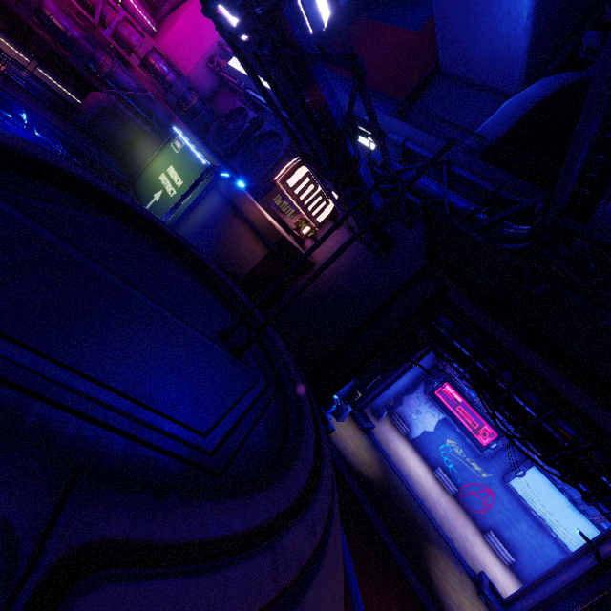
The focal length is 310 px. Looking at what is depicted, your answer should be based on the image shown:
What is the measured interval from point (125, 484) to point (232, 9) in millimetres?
8353

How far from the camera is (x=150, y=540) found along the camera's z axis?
1054 mm

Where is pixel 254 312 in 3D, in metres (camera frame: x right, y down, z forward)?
(-0.66, 0.09, 3.93)

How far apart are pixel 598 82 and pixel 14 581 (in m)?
7.18

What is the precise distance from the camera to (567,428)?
43.3 feet

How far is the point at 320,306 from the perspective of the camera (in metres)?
16.1

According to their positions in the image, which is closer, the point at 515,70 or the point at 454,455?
the point at 515,70

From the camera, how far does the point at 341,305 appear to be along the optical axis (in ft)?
50.9

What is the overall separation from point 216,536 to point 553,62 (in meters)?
30.9

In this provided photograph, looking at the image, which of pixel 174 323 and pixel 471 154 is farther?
pixel 471 154

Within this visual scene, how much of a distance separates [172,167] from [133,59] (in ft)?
28.1

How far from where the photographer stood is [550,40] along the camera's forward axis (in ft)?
62.9

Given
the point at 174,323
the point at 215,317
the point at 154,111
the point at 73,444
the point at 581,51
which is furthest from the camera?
the point at 154,111

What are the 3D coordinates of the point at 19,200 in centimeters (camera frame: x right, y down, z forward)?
(-200, -73, 214)

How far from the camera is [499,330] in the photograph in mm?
12578

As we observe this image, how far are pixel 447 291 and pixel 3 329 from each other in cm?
1550

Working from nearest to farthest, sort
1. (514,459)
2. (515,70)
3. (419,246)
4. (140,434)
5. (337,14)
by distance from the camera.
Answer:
(140,434) < (337,14) < (419,246) < (515,70) < (514,459)

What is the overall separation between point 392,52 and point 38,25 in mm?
26824

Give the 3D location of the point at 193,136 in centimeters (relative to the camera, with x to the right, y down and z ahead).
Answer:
(-773, -1161, 2105)

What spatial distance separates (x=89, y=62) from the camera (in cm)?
1917

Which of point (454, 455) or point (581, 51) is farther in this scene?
point (454, 455)

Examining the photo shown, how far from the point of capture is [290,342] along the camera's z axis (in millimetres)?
16234

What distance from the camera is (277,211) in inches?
727
